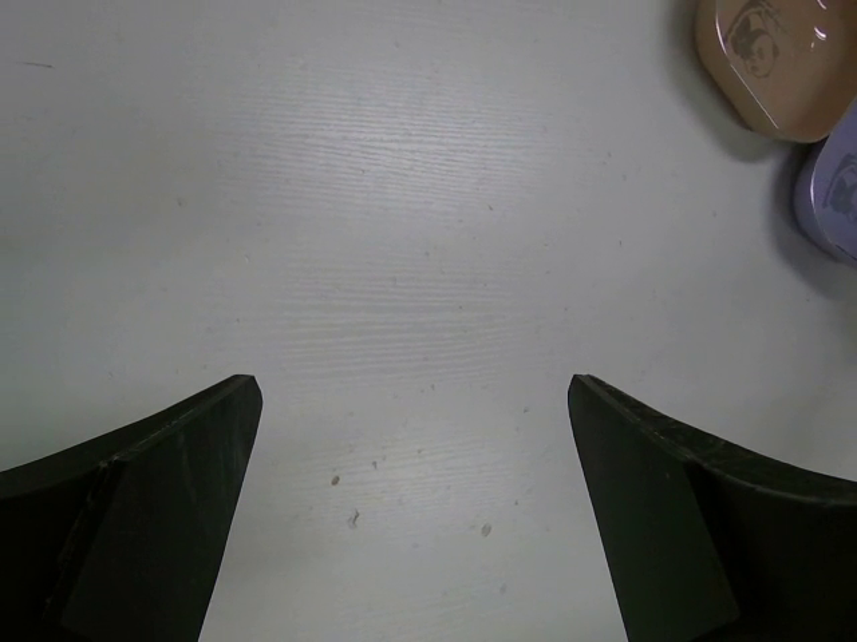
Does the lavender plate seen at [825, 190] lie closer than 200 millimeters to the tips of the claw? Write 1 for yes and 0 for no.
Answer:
0
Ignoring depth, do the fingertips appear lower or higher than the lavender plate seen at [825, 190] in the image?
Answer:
lower
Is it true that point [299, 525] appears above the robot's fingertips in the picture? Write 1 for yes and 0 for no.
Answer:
0
